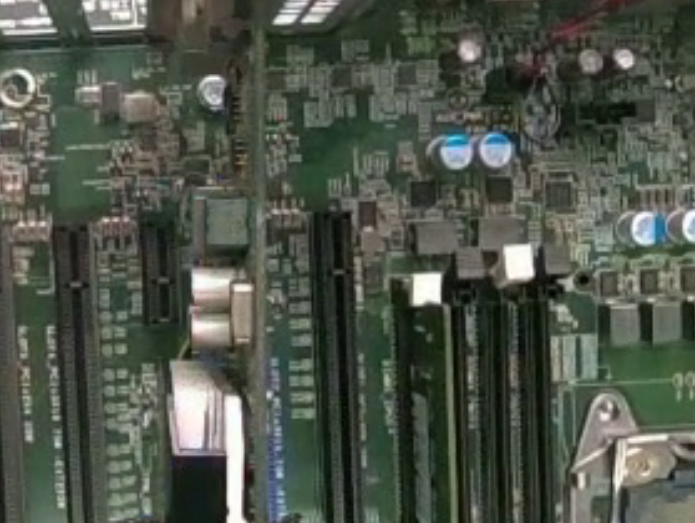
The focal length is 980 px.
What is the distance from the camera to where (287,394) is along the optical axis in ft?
0.787

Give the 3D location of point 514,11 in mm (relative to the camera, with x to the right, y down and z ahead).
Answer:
(39, -61, 246)

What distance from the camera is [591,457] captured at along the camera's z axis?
25.6cm

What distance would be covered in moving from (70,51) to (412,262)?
98 mm

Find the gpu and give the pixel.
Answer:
(232, 461)

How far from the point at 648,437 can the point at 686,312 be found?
3.2 centimetres

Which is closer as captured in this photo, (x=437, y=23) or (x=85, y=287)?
(x=85, y=287)

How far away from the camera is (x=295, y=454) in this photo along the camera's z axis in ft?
0.789

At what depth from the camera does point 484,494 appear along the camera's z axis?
250 millimetres

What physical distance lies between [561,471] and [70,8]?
162mm

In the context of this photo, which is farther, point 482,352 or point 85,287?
point 482,352

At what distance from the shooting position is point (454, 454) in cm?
24.9

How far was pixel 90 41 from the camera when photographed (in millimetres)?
228

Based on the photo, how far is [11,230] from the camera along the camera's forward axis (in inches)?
8.93

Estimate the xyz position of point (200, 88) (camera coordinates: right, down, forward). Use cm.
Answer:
(-3.5, -4.2, 23.4)

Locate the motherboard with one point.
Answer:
(569, 135)

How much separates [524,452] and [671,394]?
4.0cm

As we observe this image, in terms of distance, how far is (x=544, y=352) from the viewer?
0.814ft
